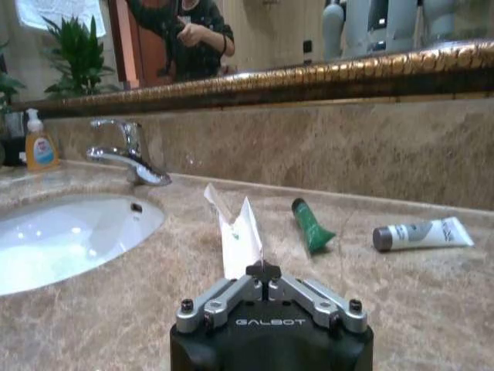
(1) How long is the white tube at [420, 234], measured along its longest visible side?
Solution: Maybe 4.6 inches.
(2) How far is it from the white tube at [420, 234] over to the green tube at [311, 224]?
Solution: They're about 5.0 inches apart.
